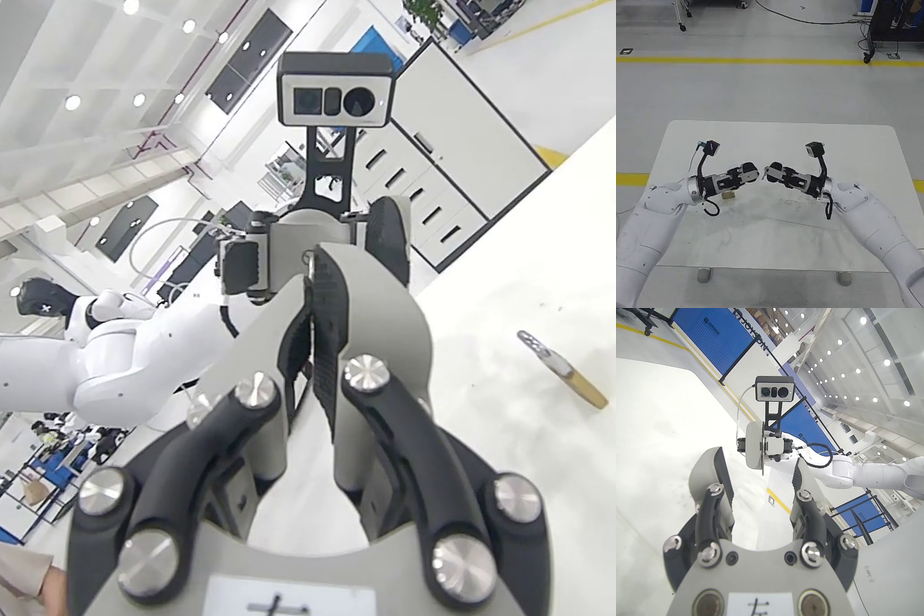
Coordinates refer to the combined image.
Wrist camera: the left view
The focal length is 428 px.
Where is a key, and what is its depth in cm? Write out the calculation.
Location: (565, 368)
Edge pixels: (520, 330), (604, 406)
Span in pixels = √((604 - 520)² + (406 - 330)²) = 113 px
Physical span ≈ 7.0 cm
Depth = focal length × physical span / span in pixels = 428 × 7.0 / 113 = 26.5 cm
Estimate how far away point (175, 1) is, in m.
5.154
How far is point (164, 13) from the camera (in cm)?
512.8
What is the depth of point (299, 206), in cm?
30.8
